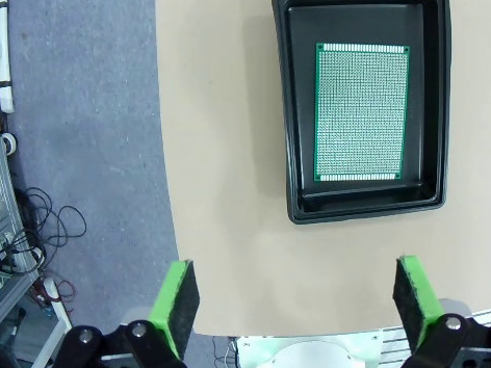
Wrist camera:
### Measure the width of the green board at 361,78 from the image. Measure in m.
0.080

### Quick question, how long is the green board at 361,78, in m?
0.118

